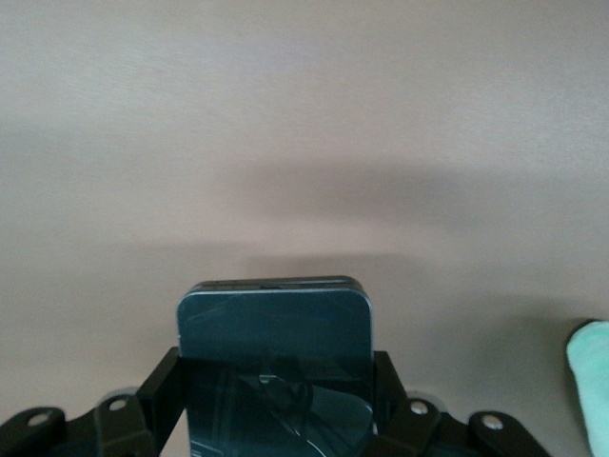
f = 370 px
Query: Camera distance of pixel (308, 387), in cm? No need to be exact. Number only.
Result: 14
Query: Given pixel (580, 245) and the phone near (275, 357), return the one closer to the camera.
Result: phone near (275, 357)
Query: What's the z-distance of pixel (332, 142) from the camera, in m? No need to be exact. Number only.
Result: 0.20
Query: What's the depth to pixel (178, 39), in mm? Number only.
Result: 188
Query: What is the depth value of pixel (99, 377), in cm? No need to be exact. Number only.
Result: 23
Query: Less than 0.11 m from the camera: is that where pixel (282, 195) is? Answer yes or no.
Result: No
